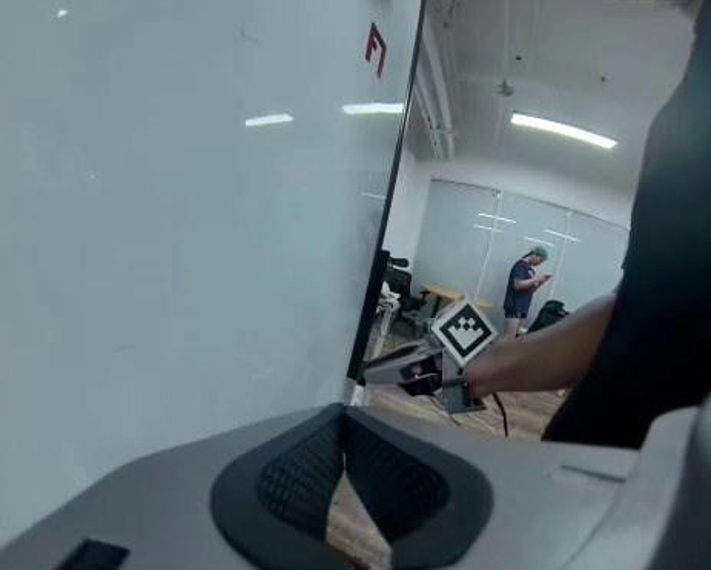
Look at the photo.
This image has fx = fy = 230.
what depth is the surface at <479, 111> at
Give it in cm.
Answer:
273.2 cm.
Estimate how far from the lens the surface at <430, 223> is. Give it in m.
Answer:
3.492 m.
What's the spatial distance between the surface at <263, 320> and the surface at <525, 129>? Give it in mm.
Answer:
4356 mm.
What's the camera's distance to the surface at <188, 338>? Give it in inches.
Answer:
4.6 in.
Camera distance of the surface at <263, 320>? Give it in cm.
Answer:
17.7 cm.
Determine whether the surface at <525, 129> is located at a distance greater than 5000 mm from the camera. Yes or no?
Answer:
No.
